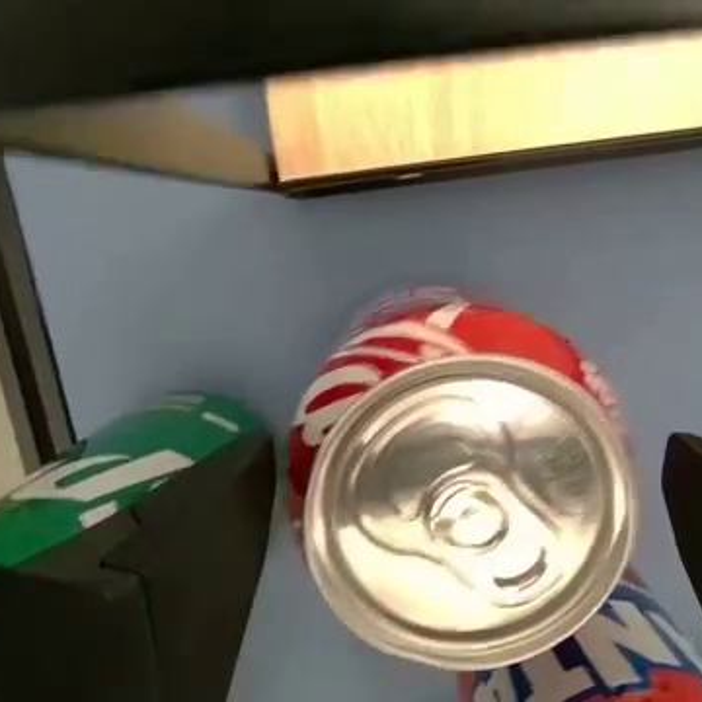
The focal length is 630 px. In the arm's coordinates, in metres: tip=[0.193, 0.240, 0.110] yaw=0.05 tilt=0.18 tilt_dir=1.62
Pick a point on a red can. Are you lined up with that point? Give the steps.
Red can: at (457, 496)
Going straight down, the gripper lands at: (479, 461)
Gap right in the picture ≈ -0.004 m
Gap up in the picture ≈ -0.001 m
Picture right, in the arm's axes = (cos(yaw), sin(yaw)) = (cos(0.05), sin(0.05)) = (0.999, 0.050)
Picture up, in the arm's axes = (-sin(yaw), cos(yaw)) = (-0.050, 0.999)
Move = gap right × picture right + gap up × picture up = -0.004 × (0.999, 0.050) + (-0.001) × (-0.050, 0.999) = (-0.004, -0.001) m
Goal = tip + move = (0.193, 0.240) + (-0.004, -0.001) = (0.189, 0.239) m
Distance to move = √((-0.004)² + (-0.001)²) = 0.004 m
Lined up (within 0.02 m)? 0.004 < 0.02, so yes
